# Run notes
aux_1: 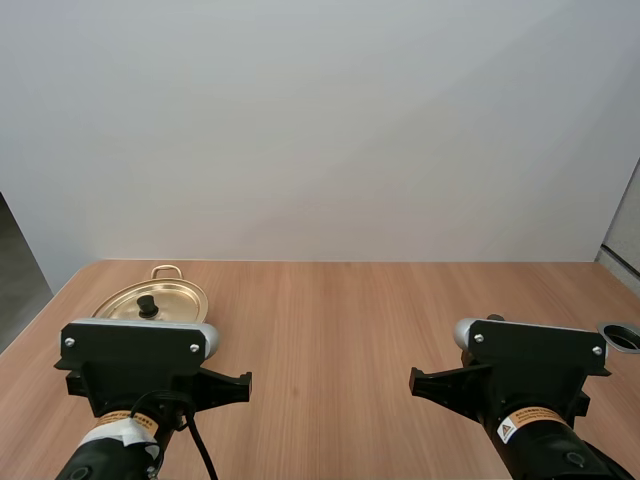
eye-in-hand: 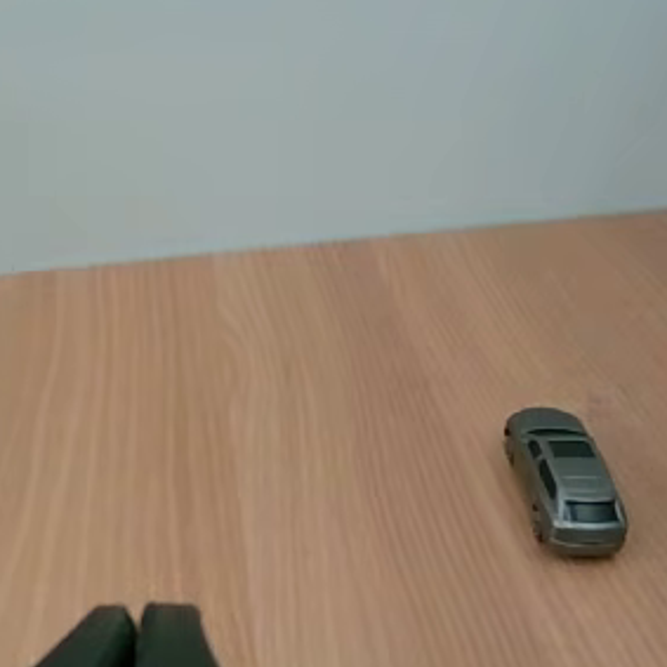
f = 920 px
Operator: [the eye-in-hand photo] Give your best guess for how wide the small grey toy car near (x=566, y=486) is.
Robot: 0.027 m
